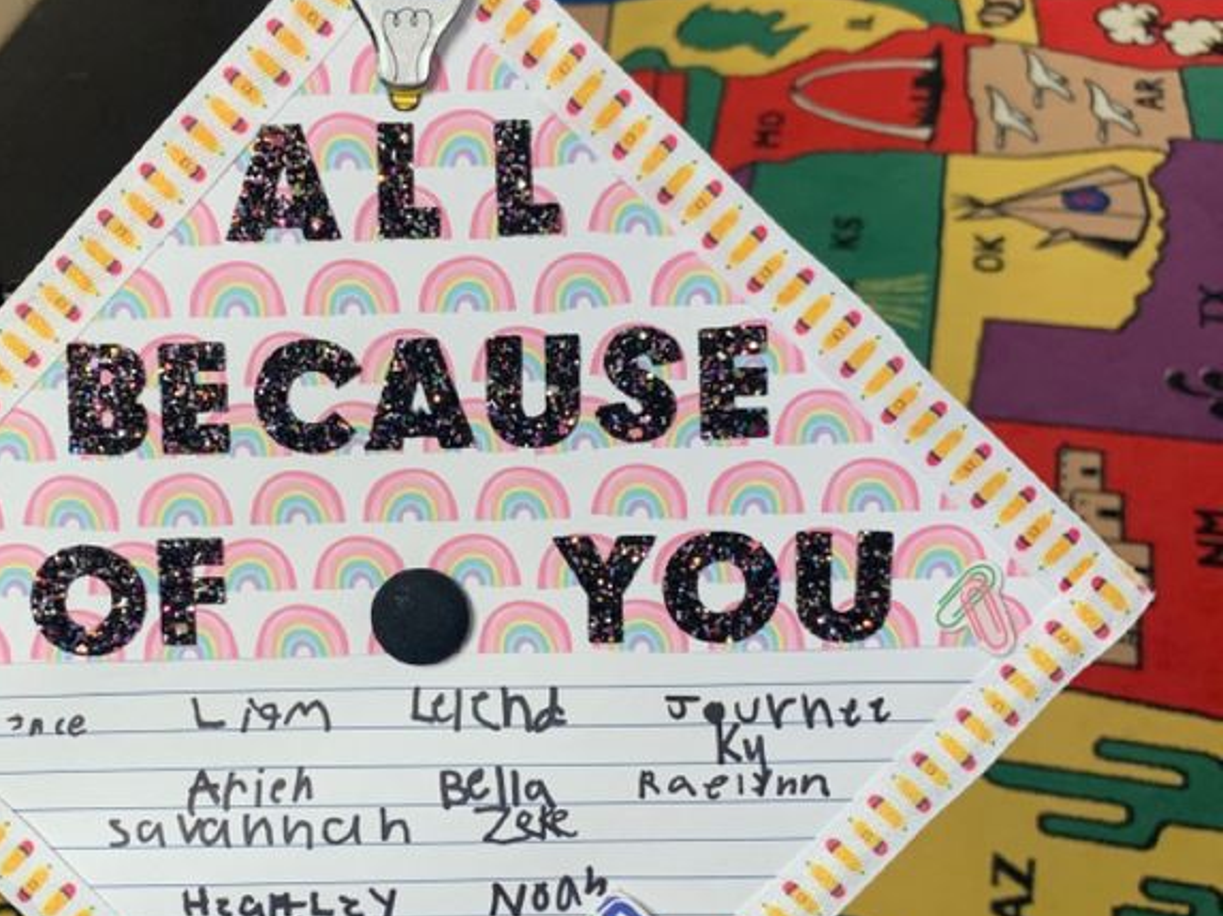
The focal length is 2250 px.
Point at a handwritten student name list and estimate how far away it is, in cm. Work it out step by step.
Pixel: (432, 812)
Opposite edges: (30, 820), (961, 684)
Size in pixels = √((961 − 30)² + (820 − 684)²) = 941 px
Real size ≈ 23.1 cm
Depth = focal length × real size / size in pixels = 2250 × 23.1 / 941 = 55.2 cm
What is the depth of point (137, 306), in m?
0.528
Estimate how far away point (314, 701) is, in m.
0.548
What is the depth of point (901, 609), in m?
0.533
